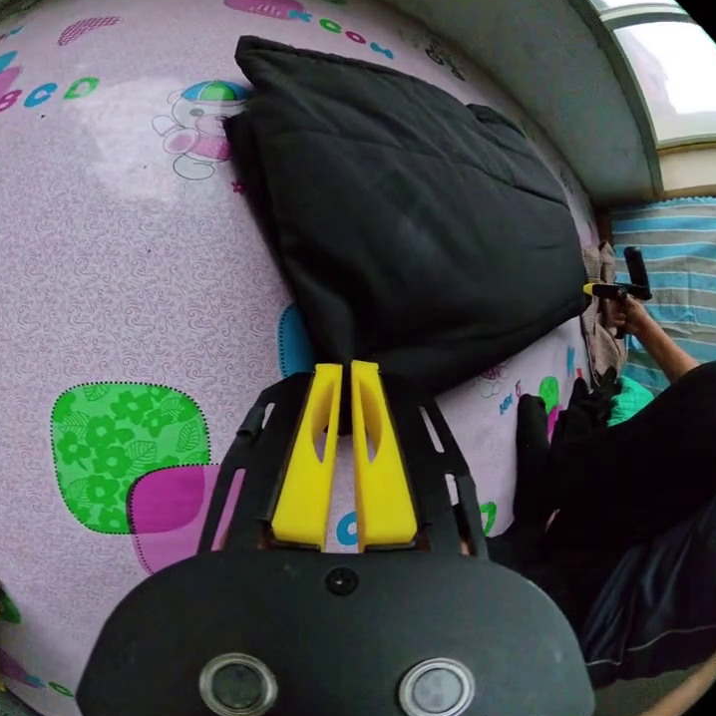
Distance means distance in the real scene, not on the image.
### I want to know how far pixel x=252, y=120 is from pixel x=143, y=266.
0.121 m.

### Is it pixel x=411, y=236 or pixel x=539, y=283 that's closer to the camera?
Pixel x=411, y=236.

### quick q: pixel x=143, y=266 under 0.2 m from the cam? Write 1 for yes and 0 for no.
1

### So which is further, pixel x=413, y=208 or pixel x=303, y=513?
Pixel x=413, y=208.

